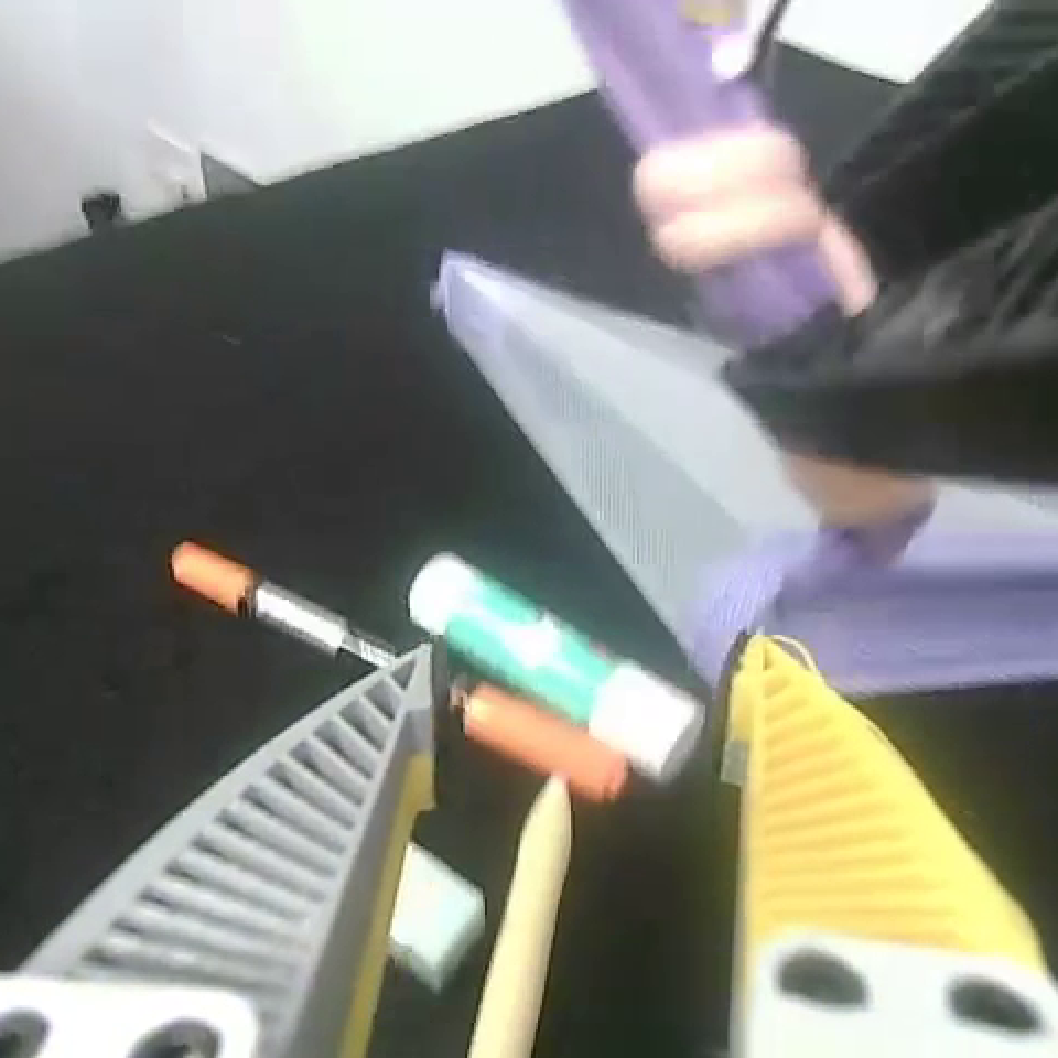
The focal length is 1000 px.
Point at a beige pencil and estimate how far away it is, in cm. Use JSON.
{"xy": [521, 926], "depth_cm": 21.2}
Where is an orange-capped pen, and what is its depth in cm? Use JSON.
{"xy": [287, 616], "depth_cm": 28.0}
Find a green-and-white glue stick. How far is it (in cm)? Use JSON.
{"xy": [547, 662], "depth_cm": 25.7}
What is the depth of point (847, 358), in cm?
9.0
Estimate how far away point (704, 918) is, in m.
0.222
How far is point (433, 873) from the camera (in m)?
0.214
